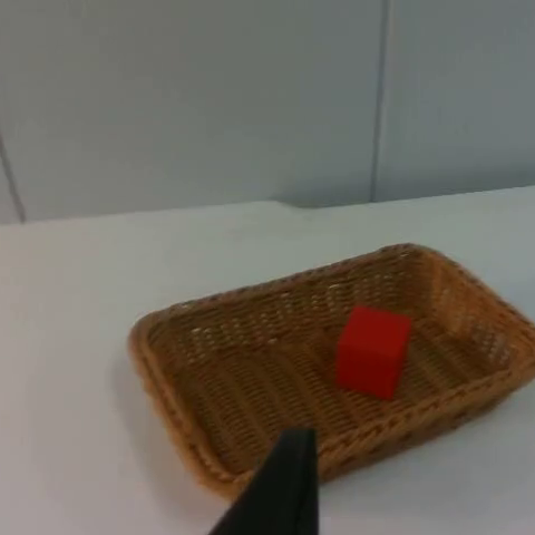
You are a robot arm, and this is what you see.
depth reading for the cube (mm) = 521
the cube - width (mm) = 51
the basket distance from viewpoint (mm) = 585
